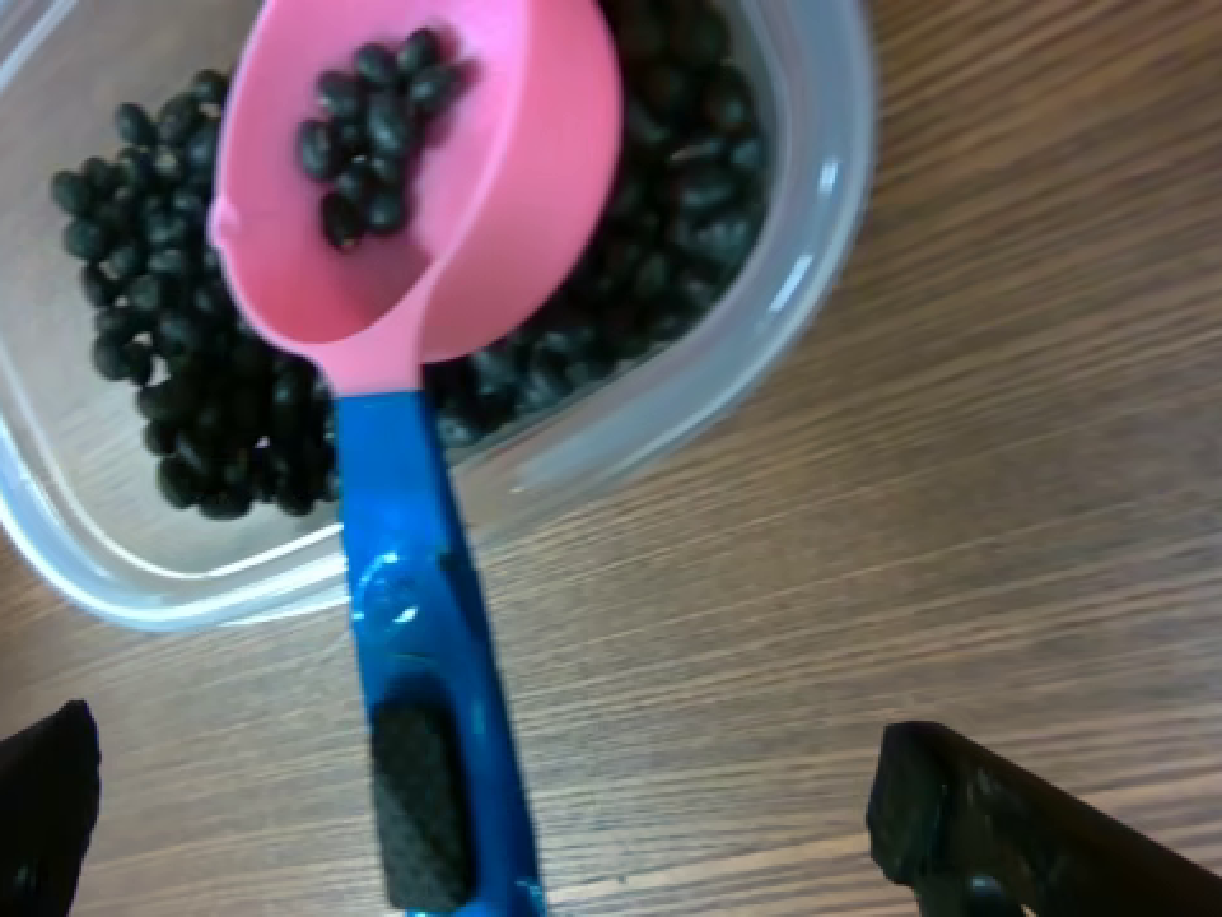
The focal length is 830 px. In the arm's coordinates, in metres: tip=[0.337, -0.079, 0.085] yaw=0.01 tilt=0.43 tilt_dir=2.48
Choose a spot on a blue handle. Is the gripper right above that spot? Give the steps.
Blue handle: pixel (413, 582)
Going straight down, the gripper lands at: (515, 733)
Gap right in the picture ≈ -0.016 m
Gap up in the picture ≈ 0.016 m
Picture right, in the arm's axes = (cos(yaw), sin(yaw)) = (cos(0.01), sin(0.01)) = (1.000, 0.010)
Picture up, in the arm's axes = (-sin(yaw), cos(yaw)) = (-0.010, 1.000)
Move = gap right × picture right + gap up × picture up = -0.016 × (1.000, 0.010) + 0.016 × (-0.010, 1.000) = (-0.016, 0.016) m
Goal = tip + move = (0.337, -0.079) + (-0.016, 0.016) = (0.321, -0.063) m
Length of the move = √((-0.016)² + 0.016²) = 0.023 m
Lined up (within 0.02 m)? 0.023 ≥ 0.02, so no
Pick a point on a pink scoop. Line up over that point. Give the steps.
Pink scoop: pixel (520, 136)
Going straight down, the gripper lands at: (515, 733)
Gap right in the picture ≈ -0.007 m
Gap up in the picture ≈ 0.074 m
Picture right, in the arm's axes = (cos(yaw), sin(yaw)) = (cos(0.01), sin(0.01)) = (1.000, 0.010)
Picture up, in the arm's axes = (-sin(yaw), cos(yaw)) = (-0.010, 1.000)
Move = gap right × picture right + gap up × picture up = -0.007 × (1.000, 0.010) + 0.074 × (-0.010, 1.000) = (-0.008, 0.074) m
Goal = tip + move = (0.337, -0.079) + (-0.008, 0.074) = (0.329, -0.005) m
Length of the move = √((-0.008)² + 0.074²) = 0.074 m
Already lined up (within 0.02 m)? 0.074 ≥ 0.02, so no
